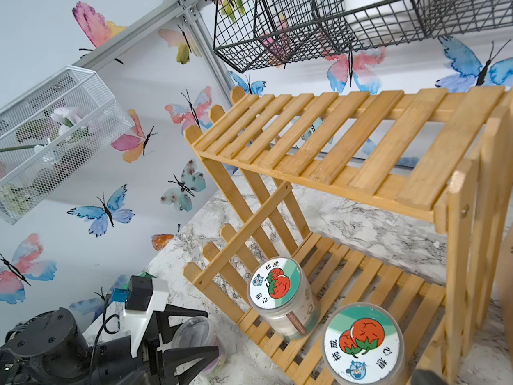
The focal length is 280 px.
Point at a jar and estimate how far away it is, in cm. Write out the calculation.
Location: (363, 353)
Edge pixels: (322, 356), (403, 356)
Apparent span = 403 - 322 = 81 px
Actual span: about 7.7 cm
Distance = focal length * actual span / apparent span = 280 * 7.7 / 81 = 26.6 cm
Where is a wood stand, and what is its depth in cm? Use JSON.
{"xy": [453, 192], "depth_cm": 12.8}
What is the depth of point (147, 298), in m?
0.330
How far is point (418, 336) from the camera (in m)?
0.347
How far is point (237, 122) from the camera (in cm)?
31.4
